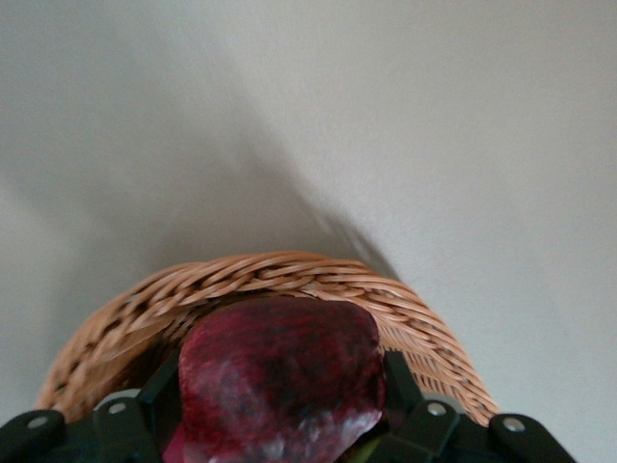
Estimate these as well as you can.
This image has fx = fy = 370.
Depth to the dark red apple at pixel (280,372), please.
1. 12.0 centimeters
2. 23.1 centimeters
1
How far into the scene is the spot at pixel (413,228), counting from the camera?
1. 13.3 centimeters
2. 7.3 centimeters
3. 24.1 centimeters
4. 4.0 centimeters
3
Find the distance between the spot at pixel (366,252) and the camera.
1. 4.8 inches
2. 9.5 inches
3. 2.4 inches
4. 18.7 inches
2
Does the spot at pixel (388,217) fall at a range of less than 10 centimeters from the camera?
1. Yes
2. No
2
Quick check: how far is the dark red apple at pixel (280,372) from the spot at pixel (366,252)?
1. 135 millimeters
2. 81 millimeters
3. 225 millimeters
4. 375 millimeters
1
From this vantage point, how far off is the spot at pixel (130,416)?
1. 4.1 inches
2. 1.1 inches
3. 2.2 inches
1
